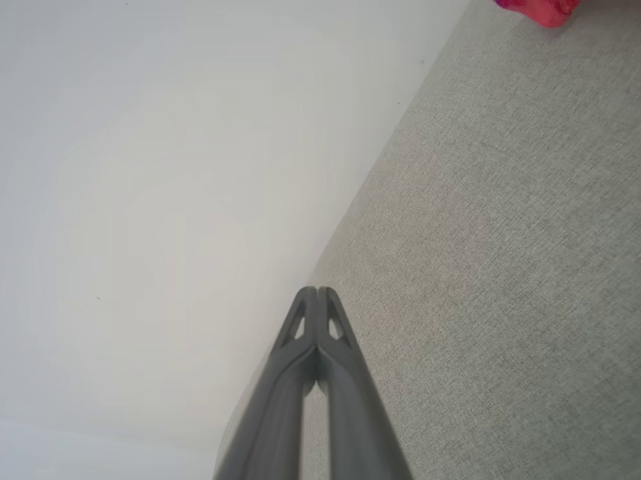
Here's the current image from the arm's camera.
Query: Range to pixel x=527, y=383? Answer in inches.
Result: Estimated at 5.6 in.
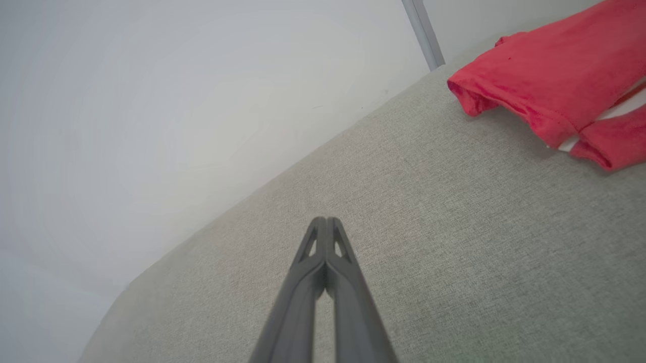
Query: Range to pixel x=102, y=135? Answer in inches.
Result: Estimated at 22.4 in.
